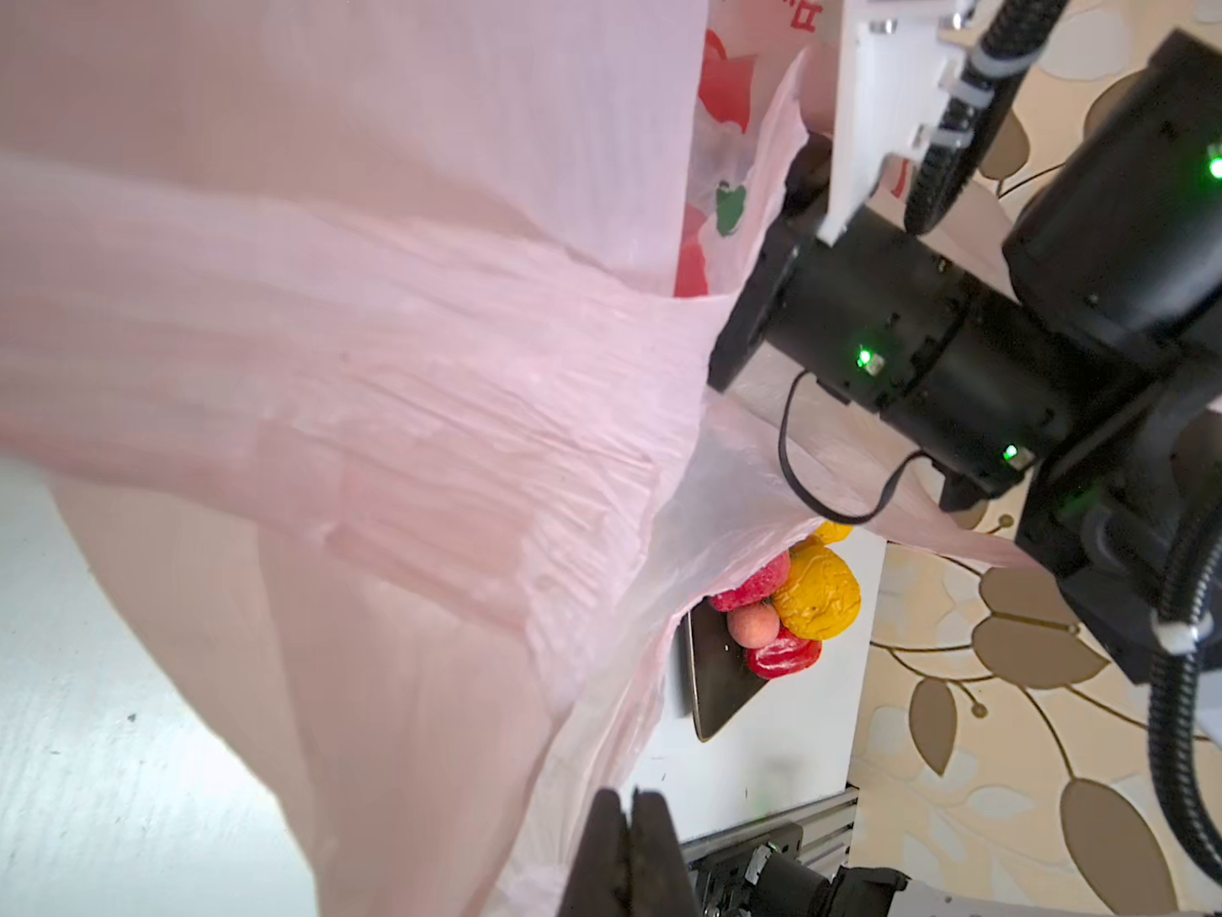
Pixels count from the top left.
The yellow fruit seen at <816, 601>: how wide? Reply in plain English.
To grasp the yellow fruit seen at <816, 601>, the gripper must open about 0.058m.
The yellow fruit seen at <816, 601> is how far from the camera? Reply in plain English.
The yellow fruit seen at <816, 601> appears at a camera distance of 0.408m.
